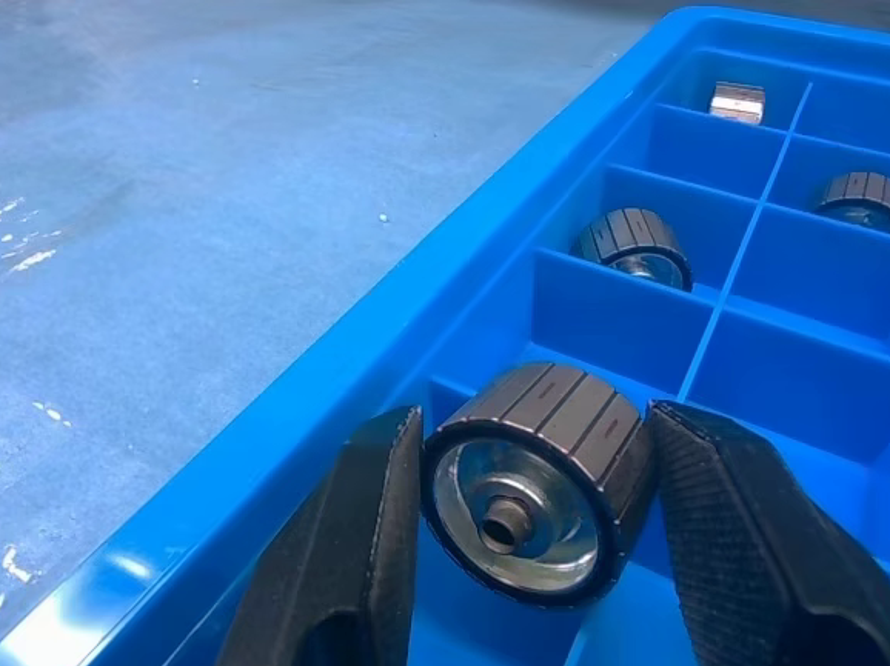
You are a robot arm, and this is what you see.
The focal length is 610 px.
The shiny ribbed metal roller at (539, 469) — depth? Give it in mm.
Its depth is about 98 millimetres.
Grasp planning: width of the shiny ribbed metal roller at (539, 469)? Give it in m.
I'd estimate 0.037 metres.
